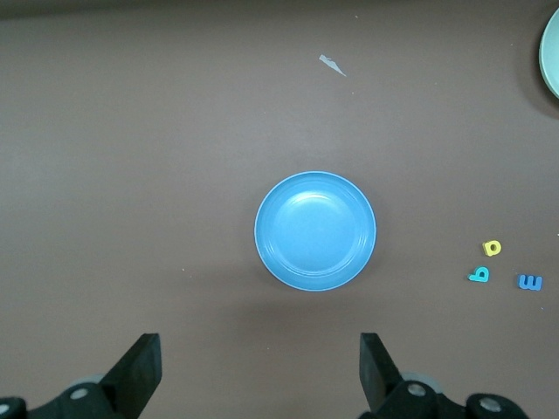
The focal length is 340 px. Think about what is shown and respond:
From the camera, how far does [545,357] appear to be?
574 millimetres

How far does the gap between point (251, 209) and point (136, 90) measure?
0.926ft

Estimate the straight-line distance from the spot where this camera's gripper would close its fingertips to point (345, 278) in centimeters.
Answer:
41.1

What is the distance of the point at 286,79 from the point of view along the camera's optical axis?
563mm

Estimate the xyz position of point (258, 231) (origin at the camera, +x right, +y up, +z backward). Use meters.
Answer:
(-0.040, -0.030, -0.557)

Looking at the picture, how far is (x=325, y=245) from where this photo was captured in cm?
57.1

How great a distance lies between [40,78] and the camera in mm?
578

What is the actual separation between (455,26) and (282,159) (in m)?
0.355

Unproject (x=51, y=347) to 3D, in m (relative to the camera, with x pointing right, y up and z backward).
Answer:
(-0.415, -0.243, -0.605)

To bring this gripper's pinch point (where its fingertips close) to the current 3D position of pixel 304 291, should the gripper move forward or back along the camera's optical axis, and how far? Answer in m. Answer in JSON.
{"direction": "forward", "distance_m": 0.418}

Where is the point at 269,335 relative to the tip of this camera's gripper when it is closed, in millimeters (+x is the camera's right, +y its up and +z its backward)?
(-12, -151, -425)

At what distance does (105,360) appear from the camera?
0.603 m

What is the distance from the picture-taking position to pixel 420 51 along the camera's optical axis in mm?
552

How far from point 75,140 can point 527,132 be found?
763 mm

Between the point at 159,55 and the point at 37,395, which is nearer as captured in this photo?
the point at 159,55

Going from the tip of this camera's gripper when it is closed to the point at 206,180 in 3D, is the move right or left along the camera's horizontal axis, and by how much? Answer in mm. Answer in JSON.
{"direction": "left", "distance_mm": 119}

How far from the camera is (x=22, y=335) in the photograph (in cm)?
60.6

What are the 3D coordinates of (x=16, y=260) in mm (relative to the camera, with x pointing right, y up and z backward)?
(-474, -84, -598)

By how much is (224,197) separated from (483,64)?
18.98 inches

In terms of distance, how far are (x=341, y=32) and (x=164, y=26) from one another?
297 millimetres

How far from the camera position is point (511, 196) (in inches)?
22.12

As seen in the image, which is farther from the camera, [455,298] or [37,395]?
[37,395]

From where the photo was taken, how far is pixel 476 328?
57.6 centimetres

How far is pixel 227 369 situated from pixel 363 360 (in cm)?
52.0

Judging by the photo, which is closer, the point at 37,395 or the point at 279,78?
the point at 279,78
